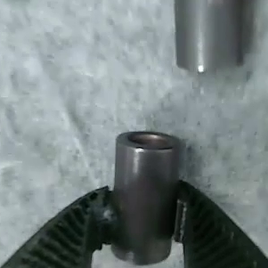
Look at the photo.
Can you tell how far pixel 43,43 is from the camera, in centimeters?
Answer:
That's 12.1 cm.
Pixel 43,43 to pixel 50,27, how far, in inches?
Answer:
I'd say 0.2 in.
